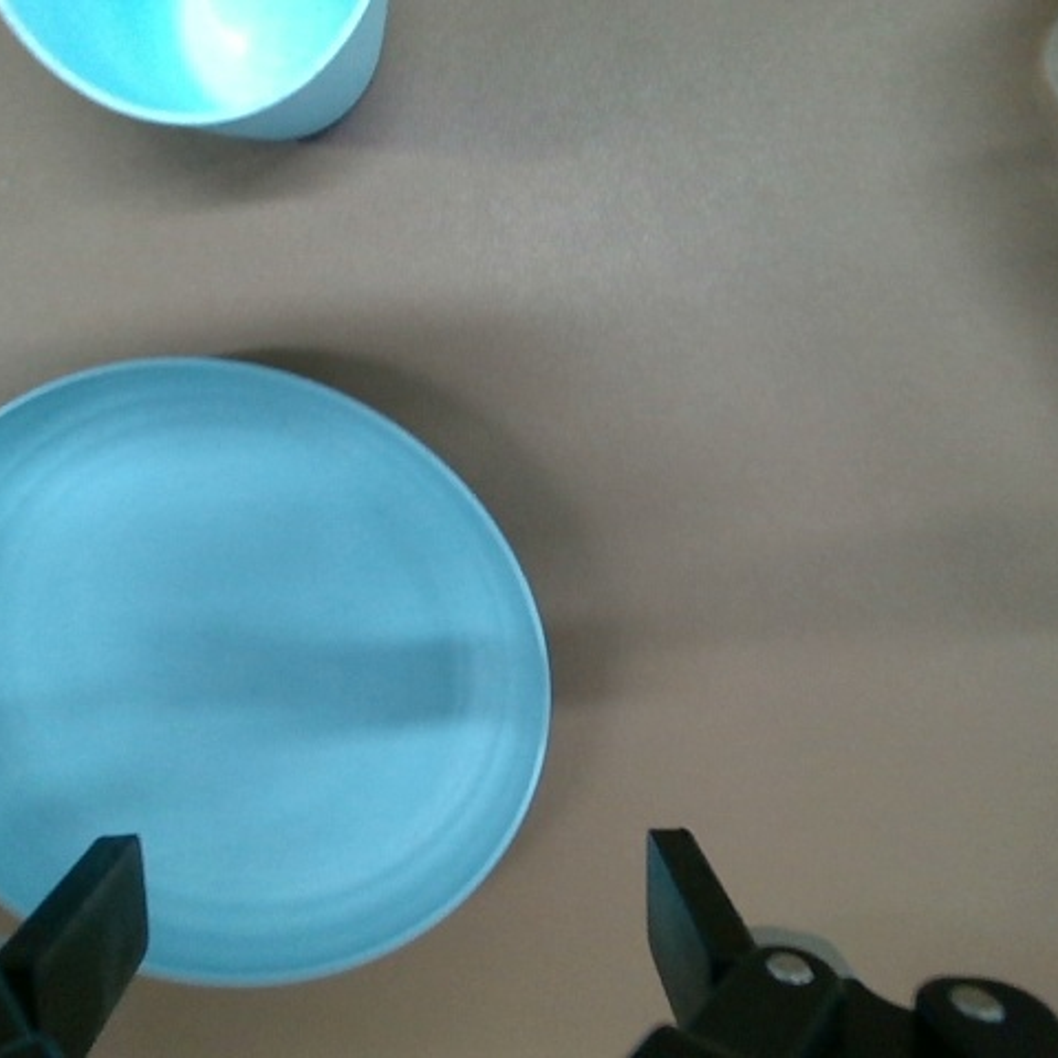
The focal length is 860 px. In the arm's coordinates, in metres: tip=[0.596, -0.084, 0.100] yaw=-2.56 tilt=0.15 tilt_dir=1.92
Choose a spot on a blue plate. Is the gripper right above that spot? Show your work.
Blue plate: at (192, 607)
Spot straight below the gripper: (427, 640)
Gap right in the image ≈ -0.074 m
Gap up in the image ≈ 0.010 m
Image right, in the arm's axes = (cos(yaw), sin(yaw)) = (cos(-2.56), sin(-2.56)) = (-0.836, -0.549)
Image up, in the arm's axes = (-sin(yaw), cos(yaw)) = (0.549, -0.836)
Move = gap right × image right + gap up × image up = -0.074 × (-0.836, -0.549) + 0.010 × (0.549, -0.836) = (0.067, 0.032) m
New position = tip + move = (0.596, -0.084) + (0.067, 0.032) = (0.663, -0.052) m
Length of the move = √(0.067² + 0.032²) = 0.074 m
Lined up (within 0.02 m)? 0.074 ≥ 0.02, so no
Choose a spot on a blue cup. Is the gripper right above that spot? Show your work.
Blue cup: at (232, 67)
Spot straight below the gripper: (427, 640)
Gap right in the image ≈ -0.049 m
Gap up in the image ≈ 0.162 m
Image right, in the arm's axes = (cos(yaw), sin(yaw)) = (cos(-2.56), sin(-2.56)) = (-0.836, -0.549)
Image up, in the arm's axes = (-sin(yaw), cos(yaw)) = (0.549, -0.836)
Move = gap right × image right + gap up × image up = -0.049 × (-0.836, -0.549) + 0.162 × (0.549, -0.836) = (0.130, -0.109) m
New position = tip + move = (0.596, -0.084) + (0.130, -0.109) = (0.726, -0.193) m
Length of the move = √(0.130² + (-0.109)²) = 0.170 m
Lined up (within 0.02 m)? 0.170 ≥ 0.02, so no
